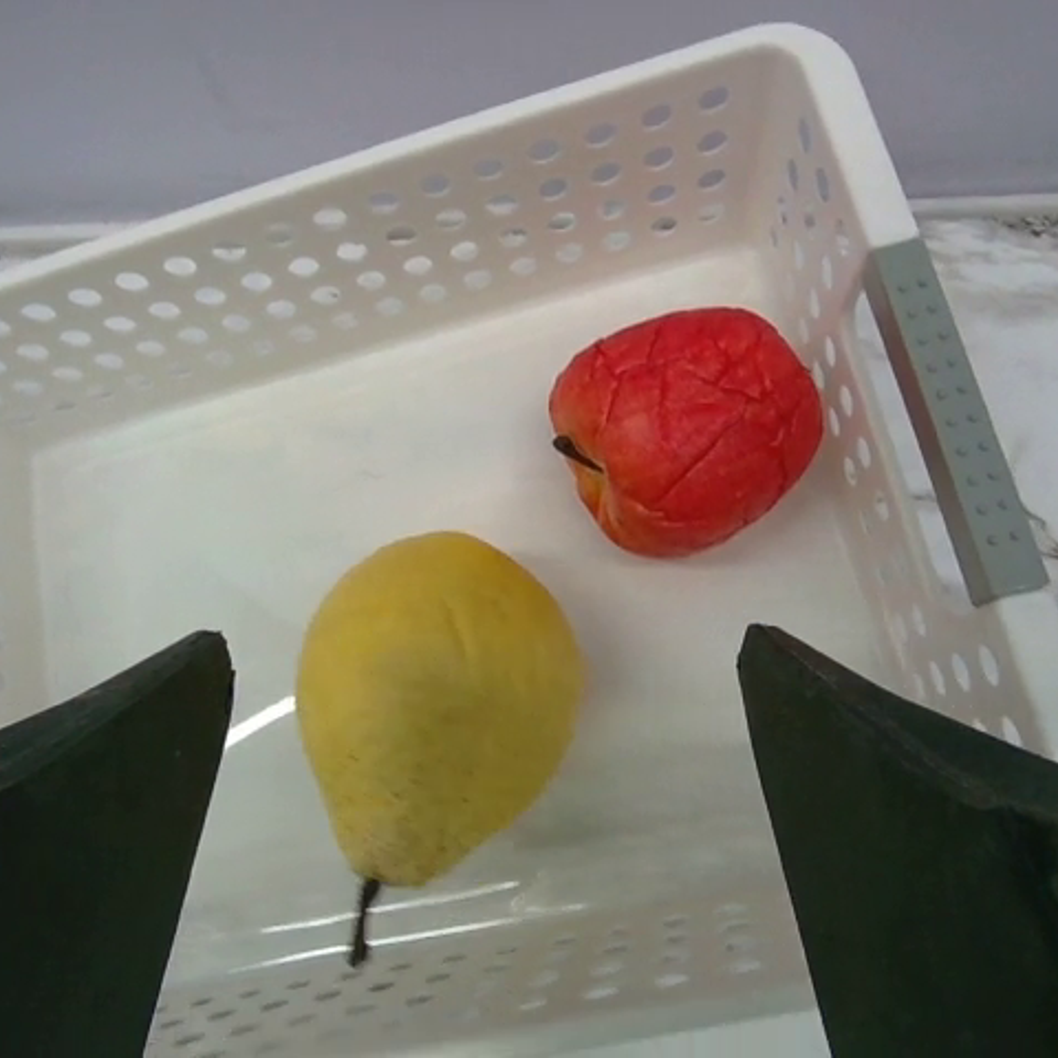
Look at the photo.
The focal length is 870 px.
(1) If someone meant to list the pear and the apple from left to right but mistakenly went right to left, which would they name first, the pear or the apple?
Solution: the apple
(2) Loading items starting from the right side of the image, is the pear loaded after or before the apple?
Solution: after
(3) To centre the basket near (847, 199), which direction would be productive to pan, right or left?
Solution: right
